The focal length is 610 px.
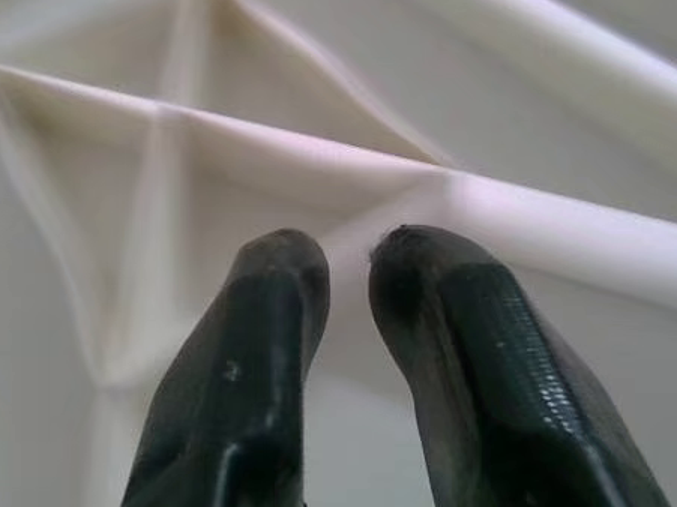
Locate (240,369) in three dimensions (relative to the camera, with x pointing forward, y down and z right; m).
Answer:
(0.063, 0.012, -0.010)

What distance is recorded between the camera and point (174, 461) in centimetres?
5.9

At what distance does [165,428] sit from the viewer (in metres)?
0.062

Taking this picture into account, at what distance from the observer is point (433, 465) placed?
0.254 ft

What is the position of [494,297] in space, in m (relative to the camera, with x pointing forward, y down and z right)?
(0.069, 0.005, 0.017)

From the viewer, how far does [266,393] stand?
0.061 meters

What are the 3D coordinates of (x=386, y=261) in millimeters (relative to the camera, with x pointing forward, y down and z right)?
(88, 1, 7)

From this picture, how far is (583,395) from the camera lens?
0.206ft

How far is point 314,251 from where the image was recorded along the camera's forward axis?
93 mm

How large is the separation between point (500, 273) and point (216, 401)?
3.5 cm

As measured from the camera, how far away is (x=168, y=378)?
0.068 m

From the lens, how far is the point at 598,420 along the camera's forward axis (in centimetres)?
6.2

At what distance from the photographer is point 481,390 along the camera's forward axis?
0.206 ft

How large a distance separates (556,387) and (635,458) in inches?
0.41
